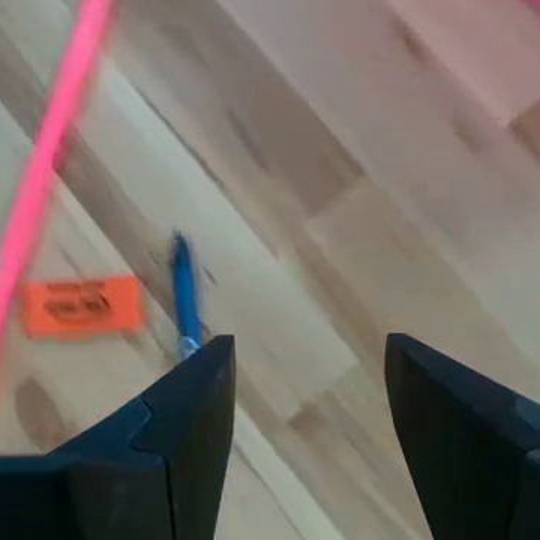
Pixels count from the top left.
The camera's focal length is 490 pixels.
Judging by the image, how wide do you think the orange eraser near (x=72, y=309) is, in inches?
It's about 0.8 inches across.
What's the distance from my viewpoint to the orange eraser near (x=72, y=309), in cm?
About 18.1 centimeters from the camera.
